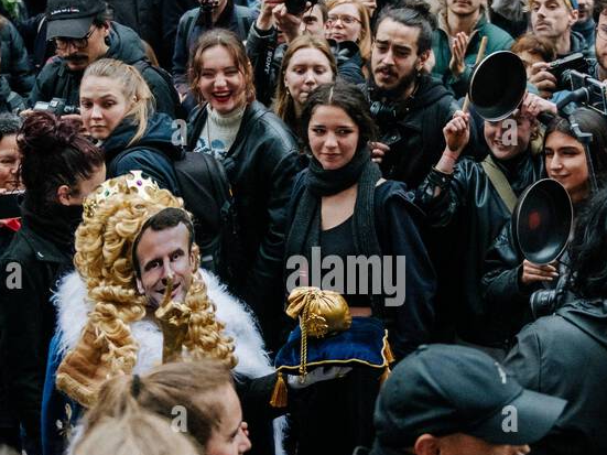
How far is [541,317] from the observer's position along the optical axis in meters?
3.30

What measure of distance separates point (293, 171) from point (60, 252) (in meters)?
1.14

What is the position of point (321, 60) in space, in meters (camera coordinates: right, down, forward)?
(0.07, -0.69, 5.25)

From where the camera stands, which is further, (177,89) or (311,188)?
(177,89)

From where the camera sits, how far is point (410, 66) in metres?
5.19

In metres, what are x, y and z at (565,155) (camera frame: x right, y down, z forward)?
(0.91, -0.25, 4.34)

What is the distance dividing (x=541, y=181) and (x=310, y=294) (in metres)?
0.80

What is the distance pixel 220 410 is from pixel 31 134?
5.50ft

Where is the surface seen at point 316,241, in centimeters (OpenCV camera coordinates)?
(5, 5, 432)

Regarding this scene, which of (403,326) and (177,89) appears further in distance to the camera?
(177,89)

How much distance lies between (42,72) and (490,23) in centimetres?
242

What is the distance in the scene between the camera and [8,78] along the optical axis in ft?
22.8

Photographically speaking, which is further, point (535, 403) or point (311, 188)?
point (311, 188)

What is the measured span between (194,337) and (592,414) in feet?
4.21

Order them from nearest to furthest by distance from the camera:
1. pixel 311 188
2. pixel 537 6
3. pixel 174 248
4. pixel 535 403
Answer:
pixel 535 403 < pixel 174 248 < pixel 311 188 < pixel 537 6

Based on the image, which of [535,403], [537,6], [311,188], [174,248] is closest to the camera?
[535,403]

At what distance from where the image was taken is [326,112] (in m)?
4.35

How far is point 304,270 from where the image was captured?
432 cm

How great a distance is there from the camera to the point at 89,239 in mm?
3630

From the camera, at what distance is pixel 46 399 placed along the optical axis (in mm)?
3657

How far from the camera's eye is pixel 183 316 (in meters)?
3.64

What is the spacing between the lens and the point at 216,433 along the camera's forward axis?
8.95 ft

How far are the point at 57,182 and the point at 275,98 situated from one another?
169 cm
